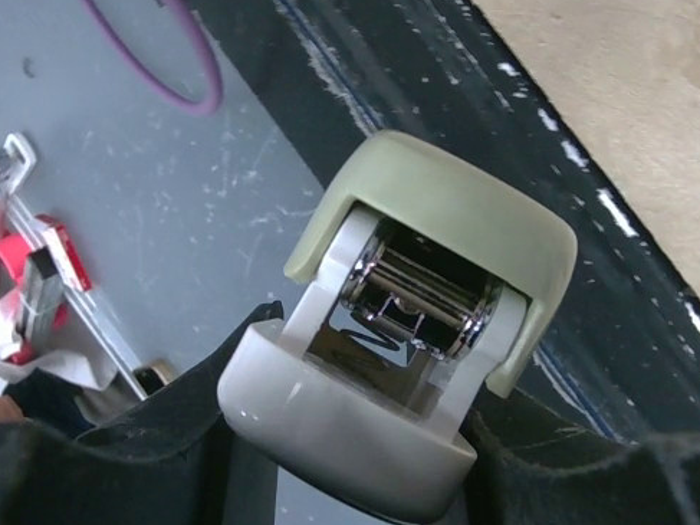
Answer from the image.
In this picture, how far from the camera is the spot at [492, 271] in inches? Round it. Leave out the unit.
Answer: 3
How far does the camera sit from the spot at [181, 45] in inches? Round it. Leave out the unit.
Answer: 12
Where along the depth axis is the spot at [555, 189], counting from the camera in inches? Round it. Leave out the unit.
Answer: 8
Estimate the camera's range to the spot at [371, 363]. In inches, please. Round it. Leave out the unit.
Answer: 4
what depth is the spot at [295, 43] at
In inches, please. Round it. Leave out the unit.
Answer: 10
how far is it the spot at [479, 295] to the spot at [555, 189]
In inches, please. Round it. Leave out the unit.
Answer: 5
